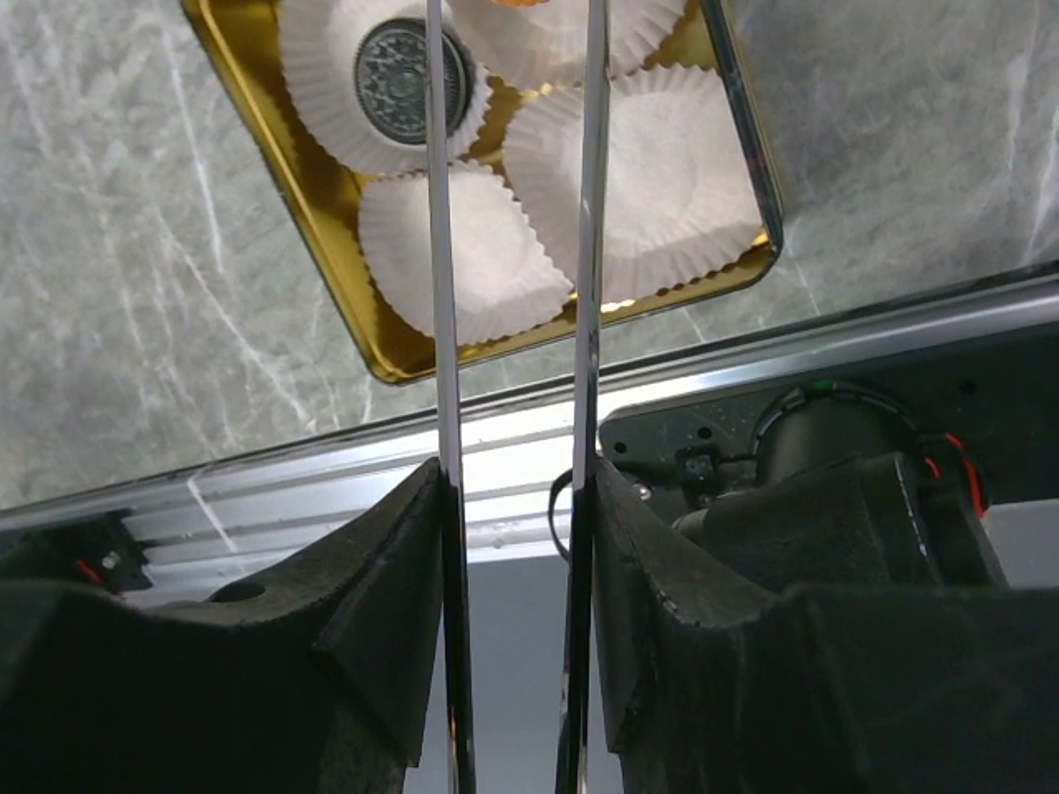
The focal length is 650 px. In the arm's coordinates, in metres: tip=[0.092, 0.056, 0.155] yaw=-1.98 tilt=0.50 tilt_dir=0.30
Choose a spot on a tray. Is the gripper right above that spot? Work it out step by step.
Tray: pixel (237, 32)
Where the gripper would land: (634, 303)
Offset right in the image ~ -0.155 m
Offset up in the image ~ 0.091 m
Image right, in the arm's axes = (cos(yaw), sin(yaw)) = (cos(-1.98), sin(-1.98)) = (-0.398, -0.917)
Image up, in the arm's axes = (-sin(yaw), cos(yaw)) = (0.917, -0.398)
Move = offset right * image right + offset up * image up = -0.155 * (-0.398, -0.917) + 0.091 * (0.917, -0.398) = (0.145, 0.106) m
Target = tip + move = (0.092, 0.056) + (0.145, 0.106) = (0.237, 0.162) m
Distance to move = sqrt(0.145**2 + 0.106**2) = 0.180 m
Lined up (within 0.02 m)? 0.180 >= 0.02, so no
